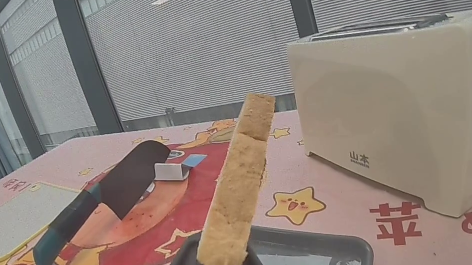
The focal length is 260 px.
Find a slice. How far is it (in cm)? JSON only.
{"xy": [225, 236], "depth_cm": 7.1}
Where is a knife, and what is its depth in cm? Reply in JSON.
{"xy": [125, 183], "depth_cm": 34.8}
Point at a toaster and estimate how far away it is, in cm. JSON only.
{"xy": [397, 103], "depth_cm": 19.7}
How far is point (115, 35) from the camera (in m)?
1.64
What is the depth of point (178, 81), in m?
1.56
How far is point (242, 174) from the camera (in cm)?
8.4
